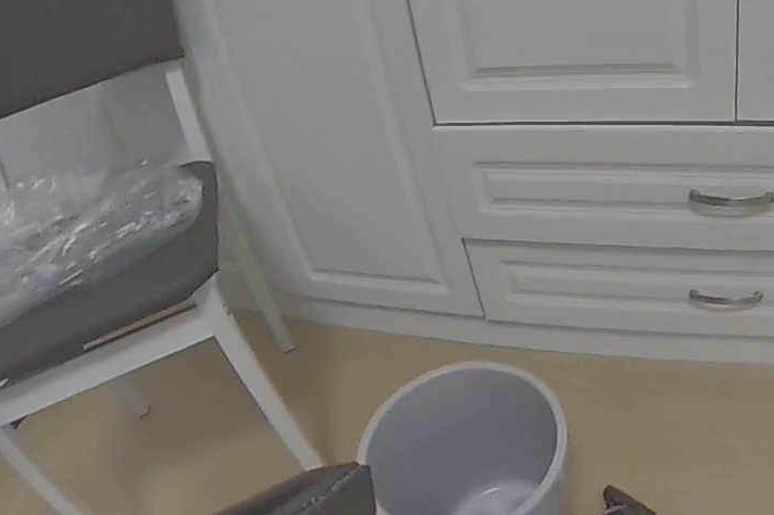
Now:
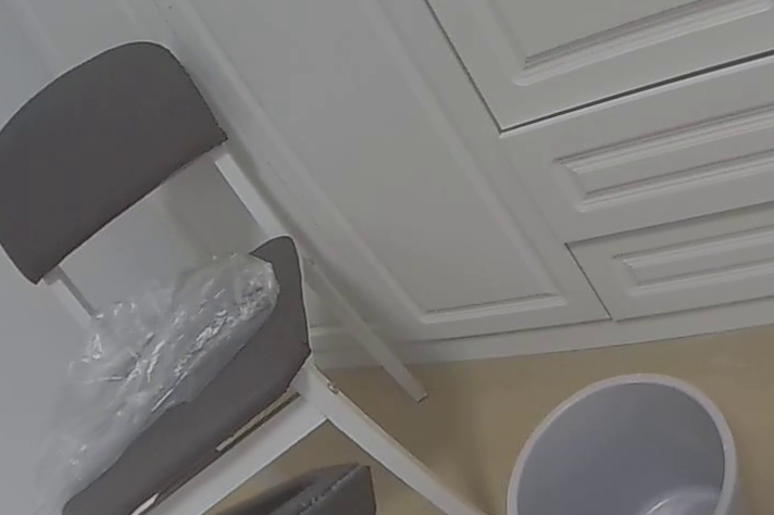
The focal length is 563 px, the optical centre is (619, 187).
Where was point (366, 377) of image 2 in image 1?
[247, 315]
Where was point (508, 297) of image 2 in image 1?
[396, 274]
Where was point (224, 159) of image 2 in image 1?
[175, 74]
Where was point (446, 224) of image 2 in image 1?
[360, 192]
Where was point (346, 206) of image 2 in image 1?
[272, 151]
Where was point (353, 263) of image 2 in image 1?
[262, 205]
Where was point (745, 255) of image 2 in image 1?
[616, 289]
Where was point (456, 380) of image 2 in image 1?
[325, 341]
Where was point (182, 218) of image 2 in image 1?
[110, 120]
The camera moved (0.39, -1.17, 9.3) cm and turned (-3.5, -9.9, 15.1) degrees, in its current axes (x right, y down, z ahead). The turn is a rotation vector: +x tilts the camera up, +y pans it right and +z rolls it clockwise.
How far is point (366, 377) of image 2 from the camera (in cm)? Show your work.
Match in image 1: (247, 315)
Lens distortion: too large to triangulate
Estimated depth ≈ 111.3 cm
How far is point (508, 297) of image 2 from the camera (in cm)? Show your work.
Match in image 1: (396, 274)
Lens distortion: too large to triangulate
Estimated depth ≈ 88.0 cm
